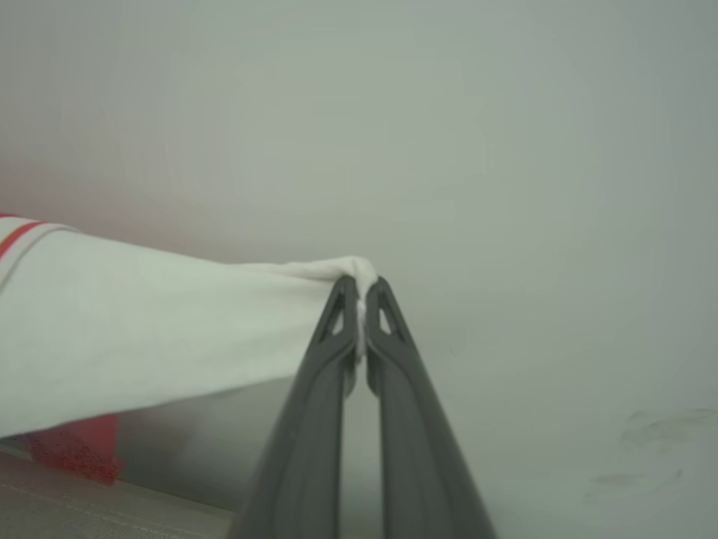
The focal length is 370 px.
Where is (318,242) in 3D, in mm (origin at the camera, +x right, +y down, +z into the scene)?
(-25, -17, 224)

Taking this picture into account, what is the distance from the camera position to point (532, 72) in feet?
0.56

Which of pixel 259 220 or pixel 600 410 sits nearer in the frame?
pixel 259 220

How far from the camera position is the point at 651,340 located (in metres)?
0.26

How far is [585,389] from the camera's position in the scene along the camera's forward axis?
0.931 feet

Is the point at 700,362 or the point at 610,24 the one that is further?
the point at 700,362

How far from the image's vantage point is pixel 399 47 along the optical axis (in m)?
0.17

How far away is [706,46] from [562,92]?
0.07 metres

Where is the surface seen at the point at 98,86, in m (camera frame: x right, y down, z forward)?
(-0.134, -0.094, 0.180)

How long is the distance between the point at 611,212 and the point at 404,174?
0.399 feet

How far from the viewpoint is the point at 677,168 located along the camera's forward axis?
191 millimetres

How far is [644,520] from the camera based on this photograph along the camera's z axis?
0.40 meters

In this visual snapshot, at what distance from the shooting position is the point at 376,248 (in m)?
0.23

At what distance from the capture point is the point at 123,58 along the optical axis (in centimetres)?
17.3

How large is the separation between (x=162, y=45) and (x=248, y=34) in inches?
1.69

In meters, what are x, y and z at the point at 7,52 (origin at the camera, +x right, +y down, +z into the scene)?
(-0.179, -0.111, 0.172)

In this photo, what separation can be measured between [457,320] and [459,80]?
5.89 inches

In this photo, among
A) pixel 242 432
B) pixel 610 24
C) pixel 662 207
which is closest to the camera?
pixel 610 24

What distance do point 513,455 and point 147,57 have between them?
0.40 meters

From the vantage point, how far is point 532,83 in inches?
6.81

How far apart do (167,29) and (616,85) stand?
21.7cm

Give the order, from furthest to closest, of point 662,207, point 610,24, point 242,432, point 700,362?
1. point 242,432
2. point 700,362
3. point 662,207
4. point 610,24

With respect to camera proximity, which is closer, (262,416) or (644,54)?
(644,54)
